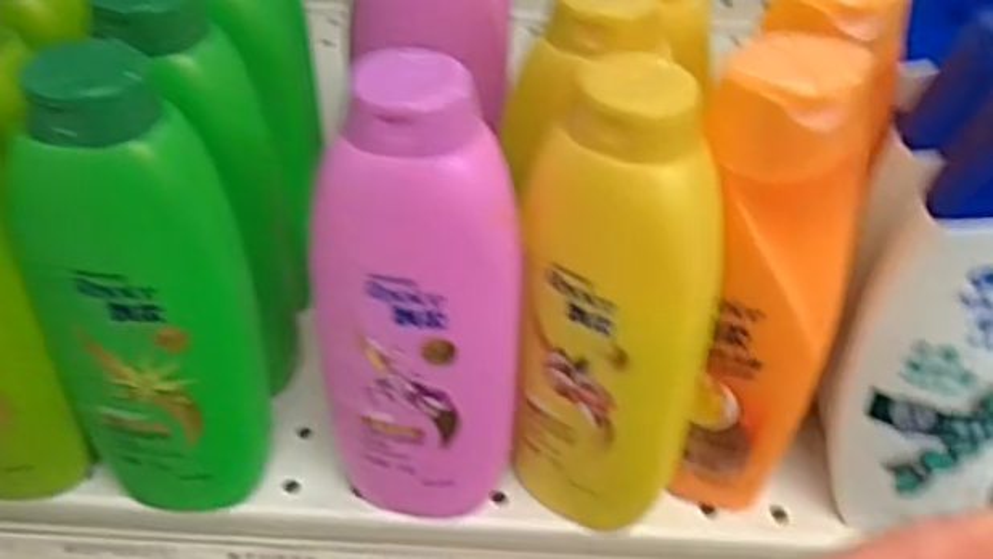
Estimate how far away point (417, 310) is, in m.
0.29
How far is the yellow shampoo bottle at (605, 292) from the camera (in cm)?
29.7
